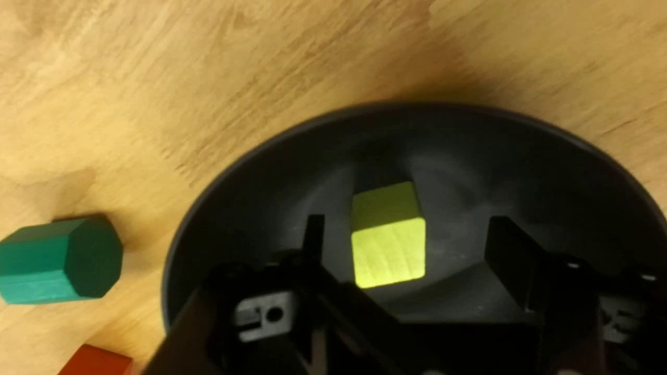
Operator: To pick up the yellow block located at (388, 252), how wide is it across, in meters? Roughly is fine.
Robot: 0.03 meters
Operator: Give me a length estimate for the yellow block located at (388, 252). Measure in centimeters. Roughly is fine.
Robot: 4 centimeters
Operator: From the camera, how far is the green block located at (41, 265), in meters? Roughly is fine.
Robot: 0.17 meters
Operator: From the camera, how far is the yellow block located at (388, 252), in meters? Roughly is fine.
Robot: 0.15 meters
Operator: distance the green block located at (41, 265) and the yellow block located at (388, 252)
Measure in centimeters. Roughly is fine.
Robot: 15 centimeters
